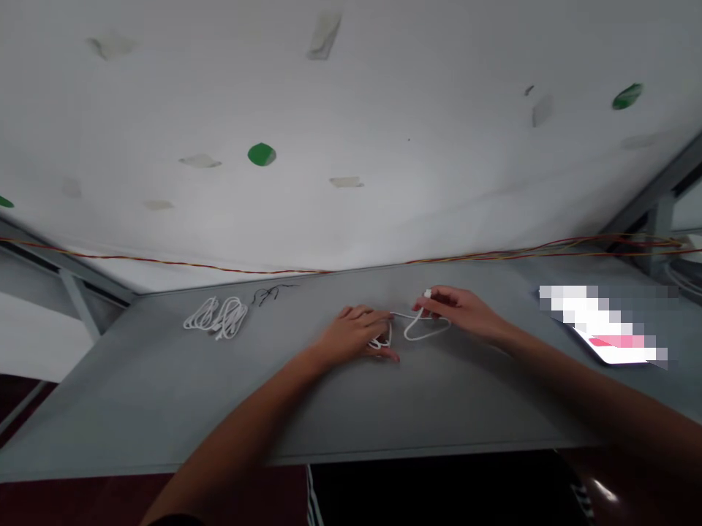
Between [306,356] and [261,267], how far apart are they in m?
0.278

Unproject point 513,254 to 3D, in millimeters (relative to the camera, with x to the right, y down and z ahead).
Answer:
(360, -26, 530)

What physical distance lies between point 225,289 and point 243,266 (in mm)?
117

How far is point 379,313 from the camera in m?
0.400

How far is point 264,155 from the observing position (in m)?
0.324

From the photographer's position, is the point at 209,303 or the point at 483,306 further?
the point at 209,303

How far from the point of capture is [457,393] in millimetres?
372

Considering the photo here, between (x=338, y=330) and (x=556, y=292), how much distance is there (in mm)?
552

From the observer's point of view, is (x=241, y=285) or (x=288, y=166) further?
(x=241, y=285)

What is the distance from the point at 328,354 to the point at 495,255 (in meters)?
0.454

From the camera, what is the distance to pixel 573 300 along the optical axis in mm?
527

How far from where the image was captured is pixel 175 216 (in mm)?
404

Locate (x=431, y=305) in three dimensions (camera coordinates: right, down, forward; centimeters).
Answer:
(12.0, 8.4, 35.8)

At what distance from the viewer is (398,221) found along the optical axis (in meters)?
0.448

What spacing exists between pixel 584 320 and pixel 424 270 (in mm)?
347

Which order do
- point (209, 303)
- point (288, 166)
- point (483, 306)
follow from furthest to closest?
point (209, 303) → point (288, 166) → point (483, 306)

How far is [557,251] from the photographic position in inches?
21.05

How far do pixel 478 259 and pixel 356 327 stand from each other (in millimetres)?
358

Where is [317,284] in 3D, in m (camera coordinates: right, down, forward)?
(-0.079, 0.066, 0.544)

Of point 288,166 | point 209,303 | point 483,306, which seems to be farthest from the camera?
point 209,303

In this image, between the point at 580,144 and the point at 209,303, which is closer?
the point at 580,144

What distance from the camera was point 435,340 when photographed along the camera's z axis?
416 mm

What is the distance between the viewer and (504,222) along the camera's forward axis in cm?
46.9
